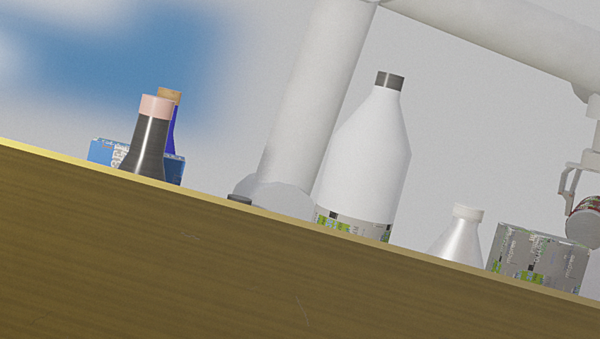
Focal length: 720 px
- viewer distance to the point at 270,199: 92.1 cm
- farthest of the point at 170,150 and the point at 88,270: the point at 170,150
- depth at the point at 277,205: 92.4 cm
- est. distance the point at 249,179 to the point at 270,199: 9.1 cm
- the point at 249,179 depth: 100.2 cm
